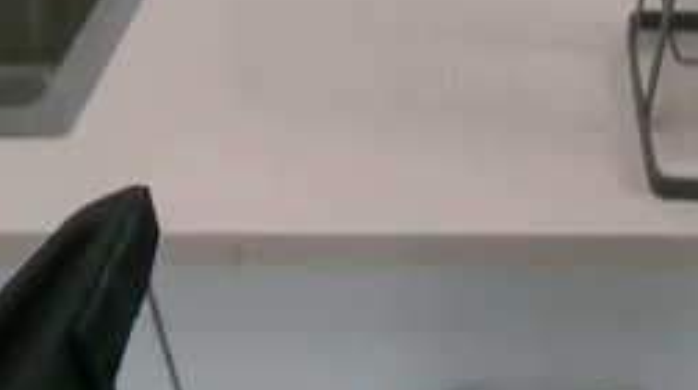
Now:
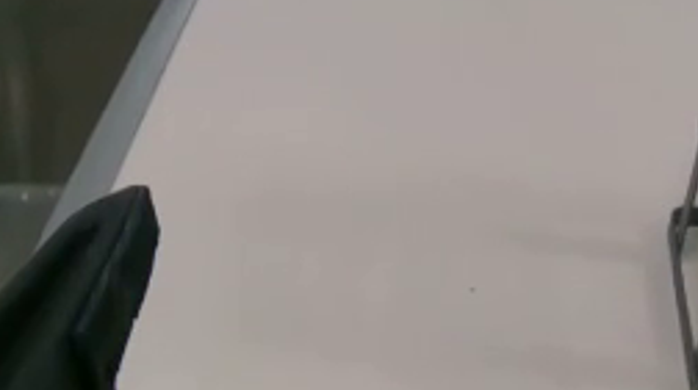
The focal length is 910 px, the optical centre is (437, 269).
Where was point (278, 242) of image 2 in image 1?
[282, 36]
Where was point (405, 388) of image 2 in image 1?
[393, 129]
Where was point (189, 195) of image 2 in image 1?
[203, 6]
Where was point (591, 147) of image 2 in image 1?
out of view
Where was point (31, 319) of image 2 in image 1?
on the gripper
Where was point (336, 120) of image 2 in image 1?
out of view
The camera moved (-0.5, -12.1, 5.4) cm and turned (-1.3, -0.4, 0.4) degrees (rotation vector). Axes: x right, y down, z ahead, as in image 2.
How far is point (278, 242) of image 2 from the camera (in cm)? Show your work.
Same point in image 1: (282, 36)
Lens distortion: small
With the camera's turn undone = (282, 36) rotated by (1.3, 0.4, -0.4) degrees = (286, 15)
Disparity in y = 15 - 242 = -227 px
Pixels from centre = 15 - 269 = -254 px
Depth = (focal length × move down - pixels from centre × move ahead) / disparity = (910 × (-12.1) - (-254) × 5.4) / (-227) = (-11011 - (-1371.6)) / (-227) = -9639.4 / (-227) = 42.5 cm
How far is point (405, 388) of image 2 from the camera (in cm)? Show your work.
Same point in image 1: (393, 129)
Lens distortion: small
With the camera's turn undone = (393, 129) rotated by (1.3, 0.4, -0.4) degrees = (398, 108)
Disparity in y = 108 - 388 = -280 px
Pixels from centre = 108 - 269 = -161 px
Depth = (focal length × move down - pixels from centre × move ahead) / disparity = (910 × (-12.1) - (-161) × 5.4) / (-280) = (-11011 - (-869.4)) / (-280) = -10141.6 / (-280) = 36.2 cm
